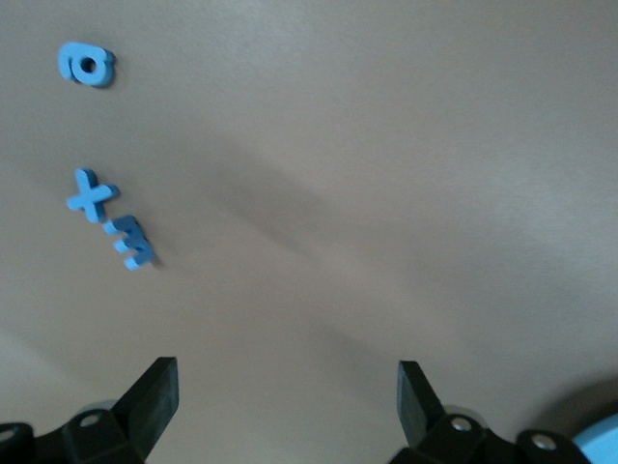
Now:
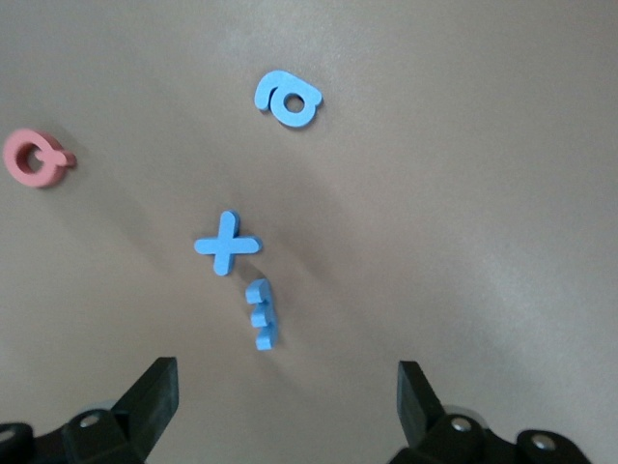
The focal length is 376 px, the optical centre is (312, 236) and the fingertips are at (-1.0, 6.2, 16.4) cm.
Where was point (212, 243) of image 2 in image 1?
[78, 198]
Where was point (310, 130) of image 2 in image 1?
[114, 84]
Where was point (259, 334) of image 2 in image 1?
[125, 257]
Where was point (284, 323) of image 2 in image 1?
[157, 247]
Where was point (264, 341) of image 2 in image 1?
[131, 262]
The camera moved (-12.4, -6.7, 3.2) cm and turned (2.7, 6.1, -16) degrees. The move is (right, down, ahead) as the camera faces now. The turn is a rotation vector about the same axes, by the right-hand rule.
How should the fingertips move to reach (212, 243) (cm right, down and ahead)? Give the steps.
Match in image 1: (78, 198)
Lens distortion: small
With the camera's turn undone = (78, 198) rotated by (-2.7, -6.1, 16) degrees = (40, 141)
Disparity in x = 40 - 212 = -172 px
Pixels from centre = 40 - 312 = -272 px
Depth = (focal length · move right - pixels from centre · move ahead) / disparity = (376 · (-12.4) - (-272) · 3.2) / (-172) = (-4662.4 - (-870.4)) / (-172) = -3792 / (-172) = 22.0 cm
Right of the camera = (x - centre x) · depth / focal length = (212 - 312) · 22.0 / 376 = -5.9 cm
Down from the camera = (y - centre y) · depth / focal length = (243 - 236) · 22.0 / 376 = 0.4 cm
Offset = (right, down, depth) - fingertips = (-5.9, 0.4, 22.0) - (-1.0, 6.2, 16.4) = (-4.9, -5.8, 5.6) cm
Would closing now pinch that exact spot? no
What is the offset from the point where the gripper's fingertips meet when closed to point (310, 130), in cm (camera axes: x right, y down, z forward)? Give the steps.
Match in image 1: (114, 84)
Lens distortion: small
With the camera's turn undone = (114, 84) rotated by (-2.7, -6.1, 16) degrees = (116, 40)
Disparity in x = 116 - 310 = -194 px
Pixels from centre = 116 - 312 = -196 px
Depth = (focal length · move right - pixels from centre · move ahead) / disparity = (376 · (-12.4) - (-196) · 3.2) / (-194) = (-4662.4 - (-627.2)) / (-194) = -4035.2 / (-194) = 20.8 cm
Right of the camera = (x - centre x) · depth / focal length = (310 - 312) · 20.8 / 376 = -0.1 cm
Down from the camera = (y - centre y) · depth / focal length = (130 - 236) · 20.8 / 376 = -5.9 cm
Offset = (right, down, depth) - fingertips = (-0.1, -5.9, 20.8) - (-1.0, 6.2, 16.4) = (0.9, -12.1, 4.4) cm
Would closing now pinch that exact spot? no
